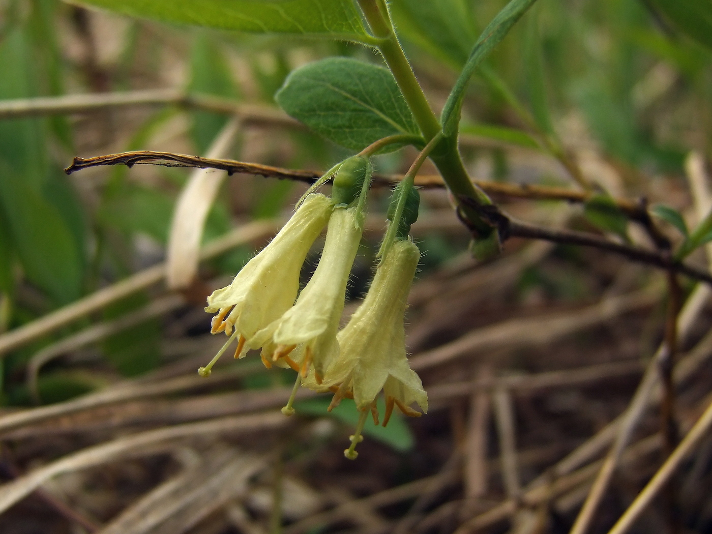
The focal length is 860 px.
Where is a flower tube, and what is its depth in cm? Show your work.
Pixel: (379, 344)
Endpoints: (354, 457), (396, 241)
Span in pixels = sqrt((396 - 354)^2 + (457 - 241)^2) = 220 px
Actual span: about 1.8 cm
Distance = focal length * actual span / span in pixels = 860 * 1.8 / 220 = 7.0 cm
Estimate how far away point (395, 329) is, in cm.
7.2
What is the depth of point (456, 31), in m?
0.103
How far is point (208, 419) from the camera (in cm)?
10.3
